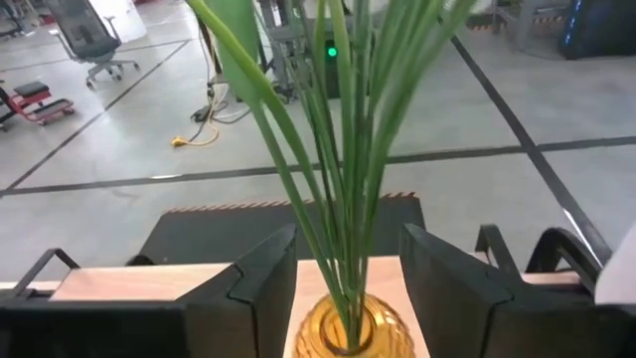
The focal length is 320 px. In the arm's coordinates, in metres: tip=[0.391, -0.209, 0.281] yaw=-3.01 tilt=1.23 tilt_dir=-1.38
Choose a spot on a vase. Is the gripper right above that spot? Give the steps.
Vase: at (321, 336)
Spot straight below the gripper: (359, 292)
Gap right in the image ≈ -0.022 m
Gap up in the image ≈ 0.000 m
Image right, in the arm's axes = (cos(yaw), sin(yaw)) = (cos(-3.01), sin(-3.01)) = (-0.991, -0.131)
Image up, in the arm's axes = (-sin(yaw), cos(yaw)) = (0.131, -0.991)
Move = gap right · image right + gap up · image up = -0.022 · (-0.991, -0.131) + 0.000 · (0.131, -0.991) = (0.022, 0.003) m
Target = tip + move = (0.391, -0.209) + (0.022, 0.003) = (0.413, -0.206) m
Length of the move = √(0.022² + 0.003²) = 0.022 m
Lined up (within 0.02 m)? 0.022 ≥ 0.02, so no
